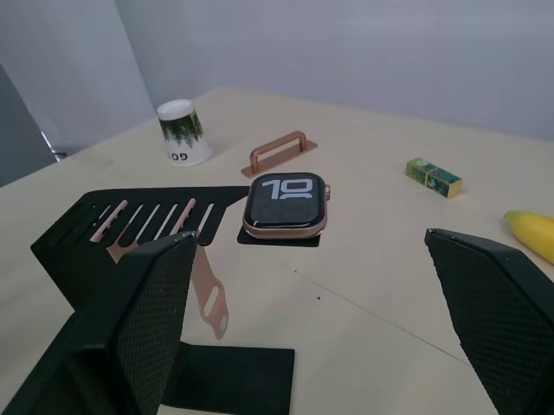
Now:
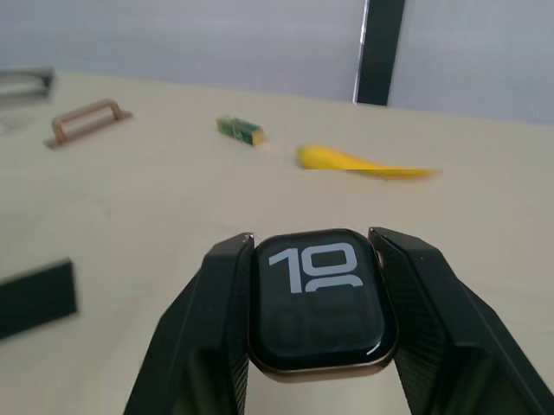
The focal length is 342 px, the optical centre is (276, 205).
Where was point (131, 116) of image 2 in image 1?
[315, 147]
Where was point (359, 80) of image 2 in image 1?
out of view
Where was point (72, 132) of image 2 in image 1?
[264, 162]
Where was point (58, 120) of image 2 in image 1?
[256, 152]
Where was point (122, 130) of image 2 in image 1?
[307, 163]
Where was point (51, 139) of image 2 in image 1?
[247, 169]
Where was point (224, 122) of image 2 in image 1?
[415, 167]
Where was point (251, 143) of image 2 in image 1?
[445, 195]
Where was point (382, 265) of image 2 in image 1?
on the gripper
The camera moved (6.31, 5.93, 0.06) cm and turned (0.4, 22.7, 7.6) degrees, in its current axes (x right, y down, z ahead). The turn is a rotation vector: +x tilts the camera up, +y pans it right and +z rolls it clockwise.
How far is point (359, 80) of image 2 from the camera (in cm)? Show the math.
Match in image 1: out of view, so can't triangulate
Depth ≈ 70.4 cm
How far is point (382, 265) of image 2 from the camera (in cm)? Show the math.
Match in image 1: it moves with the camera, so can't triangulate
Depth ≈ 8.9 cm
